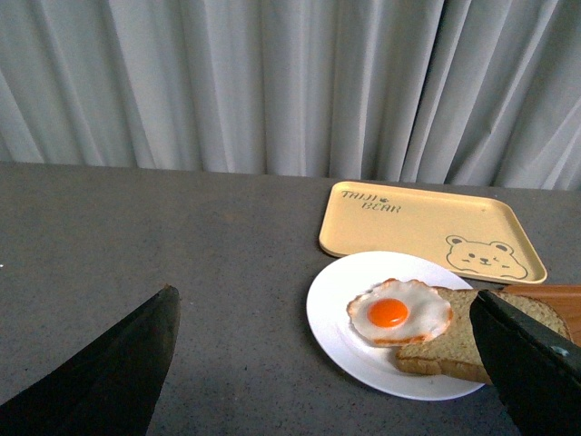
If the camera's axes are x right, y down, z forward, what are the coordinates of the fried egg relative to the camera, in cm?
(11.6, 9.6, 38.7)

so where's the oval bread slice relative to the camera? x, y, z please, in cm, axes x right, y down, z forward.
(15.9, 11.2, 33.8)

